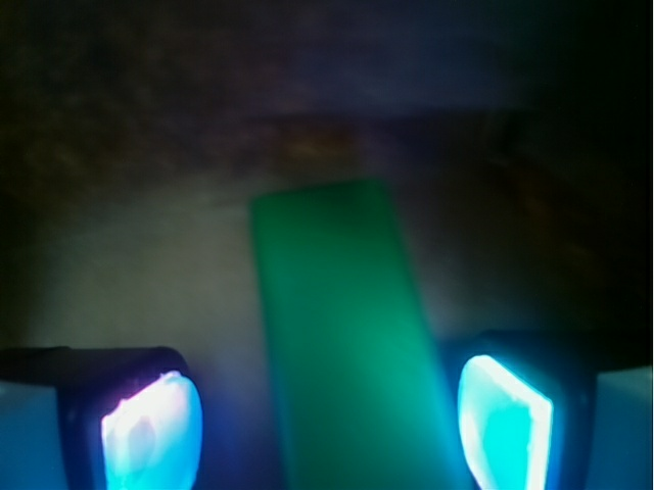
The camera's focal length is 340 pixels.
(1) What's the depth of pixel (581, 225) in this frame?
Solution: 7.2 centimeters
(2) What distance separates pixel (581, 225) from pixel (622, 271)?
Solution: 1.4 centimeters
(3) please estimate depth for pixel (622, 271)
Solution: 6.9 centimeters
